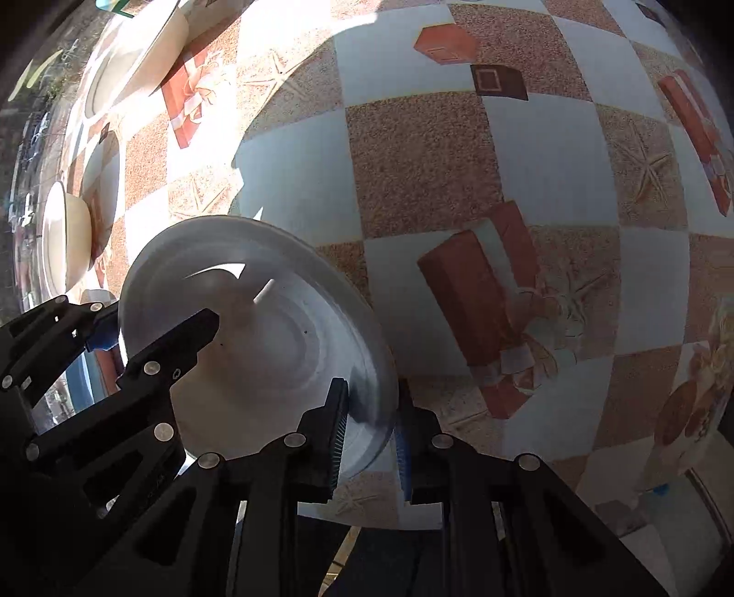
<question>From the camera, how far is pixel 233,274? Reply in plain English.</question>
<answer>Pixel 233,274 appears at a camera distance of 11.7 cm.</answer>
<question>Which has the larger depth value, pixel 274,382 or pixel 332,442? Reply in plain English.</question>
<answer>When pixel 274,382 and pixel 332,442 are compared by camera distance, the farther is pixel 274,382.</answer>
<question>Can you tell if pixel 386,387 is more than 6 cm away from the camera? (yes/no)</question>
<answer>Yes.</answer>
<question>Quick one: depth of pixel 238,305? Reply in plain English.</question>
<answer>Pixel 238,305 has a depth from the camera of 12.6 cm.</answer>
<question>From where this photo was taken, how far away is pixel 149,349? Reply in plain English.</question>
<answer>The distance between the lens and pixel 149,349 is 8.0 cm.</answer>
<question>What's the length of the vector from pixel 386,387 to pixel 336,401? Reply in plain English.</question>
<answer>The Euclidean distance from pixel 386,387 to pixel 336,401 measures 1.9 cm.</answer>
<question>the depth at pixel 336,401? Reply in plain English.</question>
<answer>The distance between the lens and pixel 336,401 is 9.4 cm.</answer>
